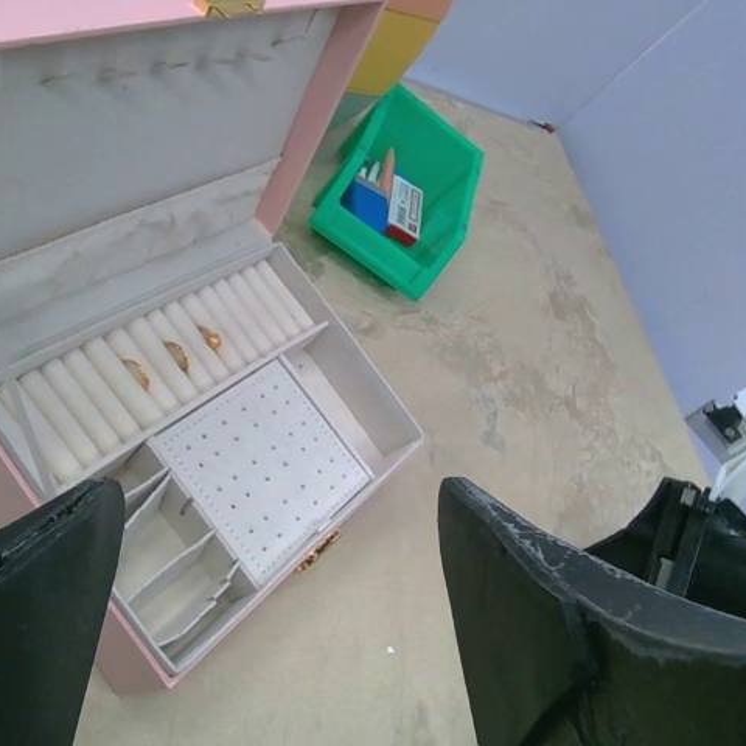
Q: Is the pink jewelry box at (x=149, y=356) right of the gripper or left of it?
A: Left
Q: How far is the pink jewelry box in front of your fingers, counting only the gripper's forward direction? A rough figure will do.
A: 7 inches
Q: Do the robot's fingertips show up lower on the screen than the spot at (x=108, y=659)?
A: No
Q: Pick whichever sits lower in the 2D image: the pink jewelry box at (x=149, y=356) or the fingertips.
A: The fingertips
